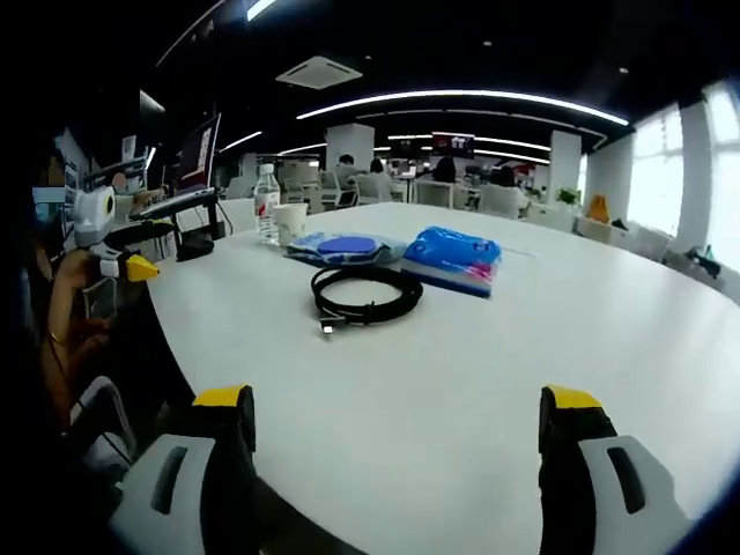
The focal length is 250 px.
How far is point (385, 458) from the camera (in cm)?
11.2
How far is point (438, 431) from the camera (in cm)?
12.9
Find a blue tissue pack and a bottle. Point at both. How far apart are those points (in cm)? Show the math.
Blue tissue pack: at (448, 259), depth: about 32.0 cm
Bottle: at (266, 190), depth: about 45.7 cm
Difference in the image plane: about 38.6 cm
Depth difference = 45.7 - 32.0 = 13.7 cm
Straight-line distance = sqrt(difference in the image plane^2 + depth difference^2) = sqrt(38.6^2 + 13.7^2) = 41.0 cm
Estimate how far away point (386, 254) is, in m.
0.372
